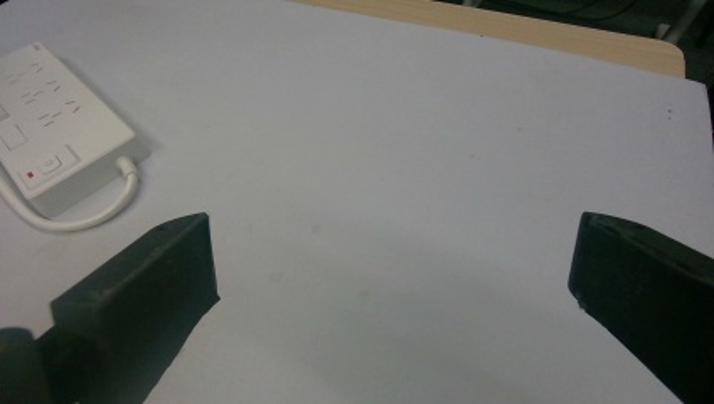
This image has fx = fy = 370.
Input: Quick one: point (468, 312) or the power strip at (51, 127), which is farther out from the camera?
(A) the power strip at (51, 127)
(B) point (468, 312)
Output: A
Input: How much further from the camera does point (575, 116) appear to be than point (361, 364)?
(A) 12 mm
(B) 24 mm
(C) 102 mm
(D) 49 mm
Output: C
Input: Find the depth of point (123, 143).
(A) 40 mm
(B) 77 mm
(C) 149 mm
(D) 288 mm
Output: D
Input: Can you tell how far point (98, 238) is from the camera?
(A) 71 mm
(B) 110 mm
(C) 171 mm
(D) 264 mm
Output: D
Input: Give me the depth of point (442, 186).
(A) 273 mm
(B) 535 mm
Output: A
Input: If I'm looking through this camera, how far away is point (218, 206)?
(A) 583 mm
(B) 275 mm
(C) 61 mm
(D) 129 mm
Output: B
